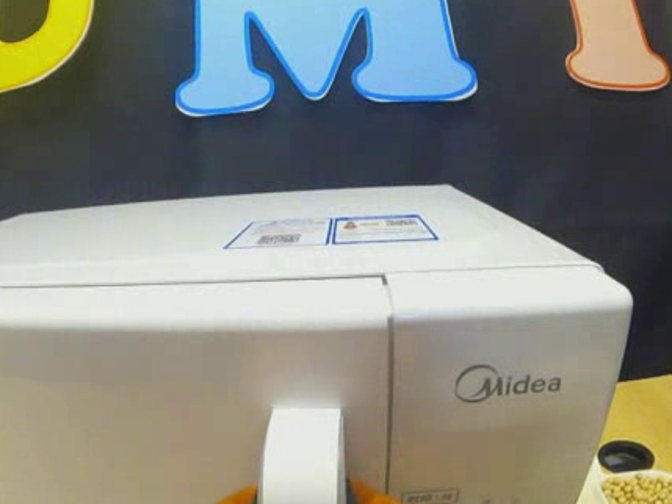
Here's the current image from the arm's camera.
[request] In this image, which is closer: the spot at (284, 285) or the spot at (110, 8)?
[reply] The spot at (284, 285), it seems.
[request] Identify the one closer to the camera: the spot at (511, 80) or the spot at (503, 387).
[reply] That would be the spot at (503, 387).
[request] Estimate the camera's range to the spot at (182, 309).
[reply] It's roughly 11.7 cm from the lens.
[request] what is distance between the spot at (511, 80) and the spot at (440, 75)
[reply] Somewhere around 8.2 cm.
[request] Say the depth of the spot at (54, 152).
[reply] Somewhere near 55.5 cm.
[request] For this image, determine the depth of the spot at (440, 75).
[reply] The camera is 53.4 cm from the spot at (440, 75).
